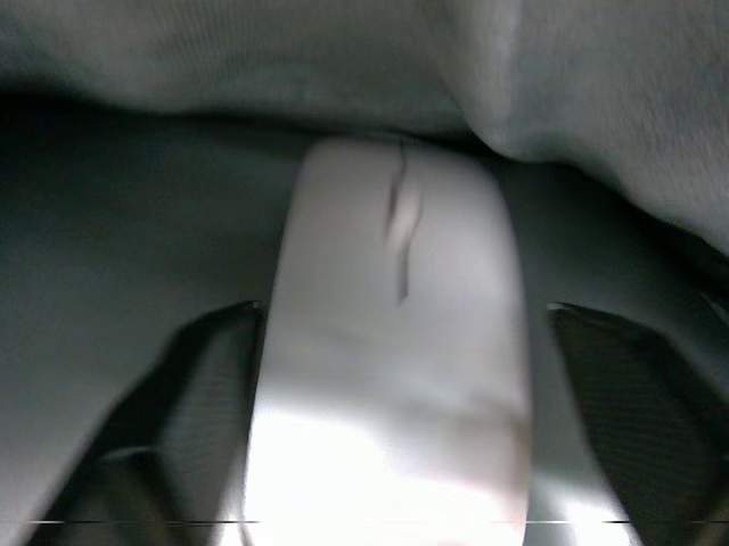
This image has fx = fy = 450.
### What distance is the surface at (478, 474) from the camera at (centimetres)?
8.3

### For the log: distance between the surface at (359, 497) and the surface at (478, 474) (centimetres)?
2.3

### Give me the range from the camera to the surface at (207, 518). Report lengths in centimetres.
7.1

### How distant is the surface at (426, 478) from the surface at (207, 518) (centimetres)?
3.8

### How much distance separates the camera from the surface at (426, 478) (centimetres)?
8.1

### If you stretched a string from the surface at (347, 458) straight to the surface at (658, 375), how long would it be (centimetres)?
5.3

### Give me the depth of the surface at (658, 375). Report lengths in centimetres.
6.9

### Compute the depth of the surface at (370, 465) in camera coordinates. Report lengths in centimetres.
8.1

